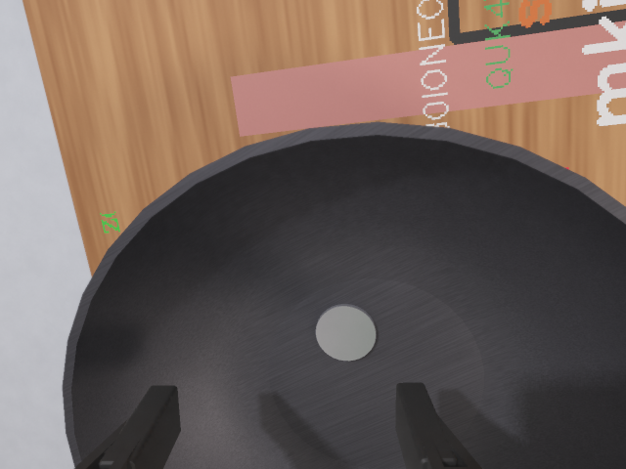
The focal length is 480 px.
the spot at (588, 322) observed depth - 145 millimeters
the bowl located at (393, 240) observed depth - 160 millimeters
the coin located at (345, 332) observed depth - 172 millimeters
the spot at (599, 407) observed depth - 153 millimeters
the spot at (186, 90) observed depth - 163 millimeters
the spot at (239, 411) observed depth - 187 millimeters
